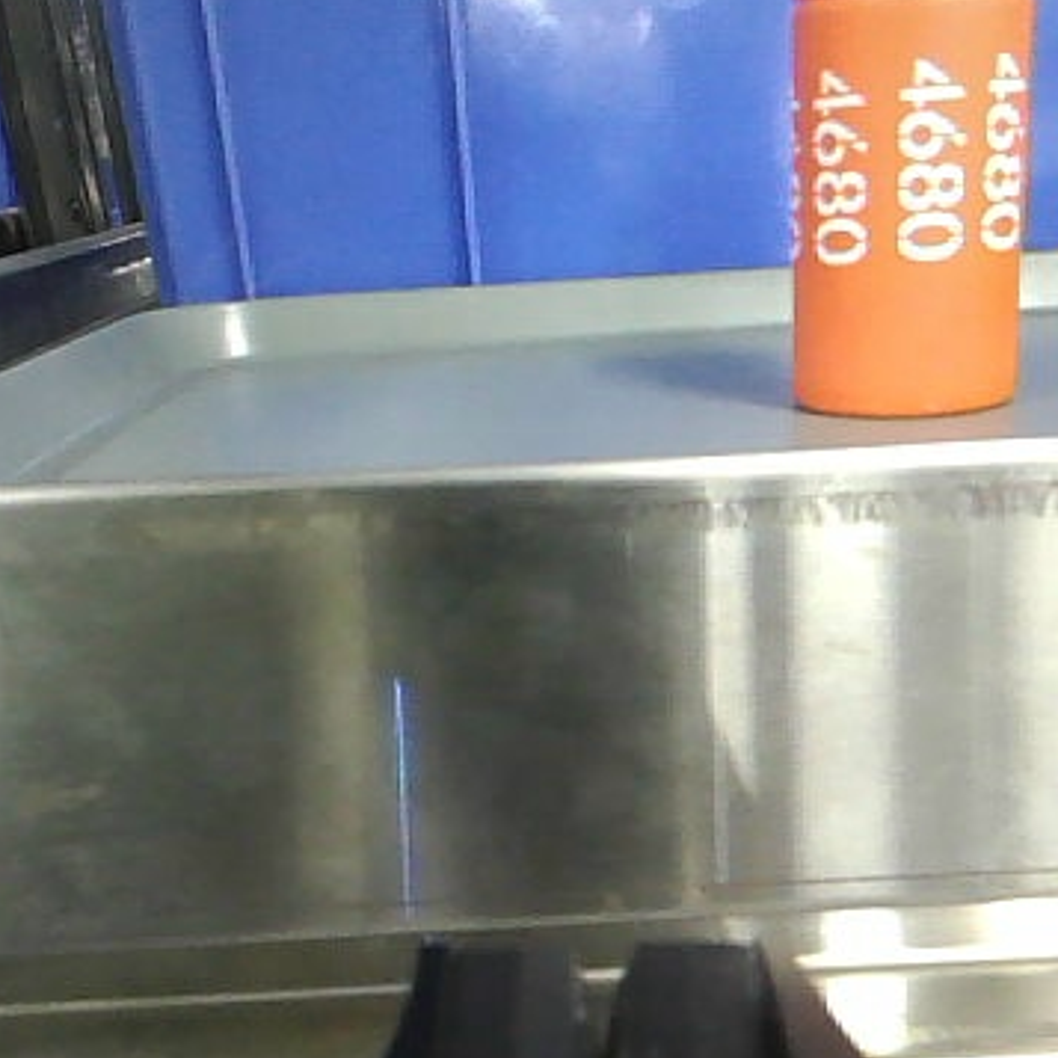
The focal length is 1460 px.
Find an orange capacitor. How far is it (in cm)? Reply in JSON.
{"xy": [911, 197], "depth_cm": 27.5}
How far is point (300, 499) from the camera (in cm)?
18.7
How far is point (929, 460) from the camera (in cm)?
19.2
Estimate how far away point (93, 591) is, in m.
0.204
